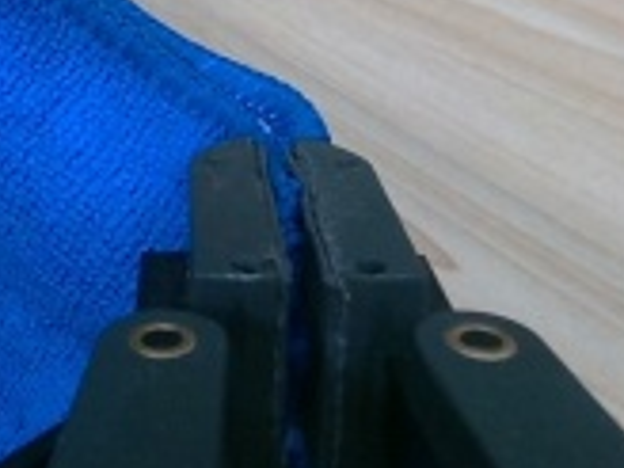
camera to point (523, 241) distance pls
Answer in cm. 20
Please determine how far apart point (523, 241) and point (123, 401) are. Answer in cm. 15
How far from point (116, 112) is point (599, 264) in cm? 14
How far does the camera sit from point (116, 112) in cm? 10
